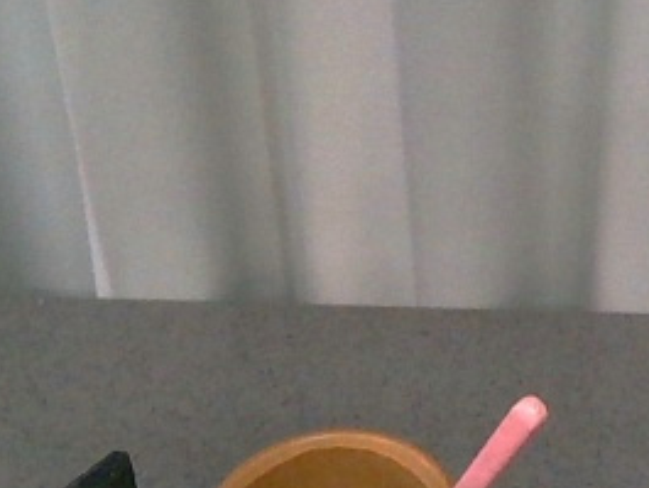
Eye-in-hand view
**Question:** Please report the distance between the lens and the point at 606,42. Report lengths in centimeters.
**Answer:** 56.0 centimeters

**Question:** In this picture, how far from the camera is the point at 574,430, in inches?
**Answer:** 21.0 inches

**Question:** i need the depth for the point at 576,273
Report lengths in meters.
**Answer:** 0.645 meters

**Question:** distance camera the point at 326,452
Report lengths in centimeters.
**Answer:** 34.2 centimeters

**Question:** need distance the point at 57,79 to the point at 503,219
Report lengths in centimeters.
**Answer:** 29.6 centimeters

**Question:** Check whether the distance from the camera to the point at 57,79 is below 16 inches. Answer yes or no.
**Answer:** no

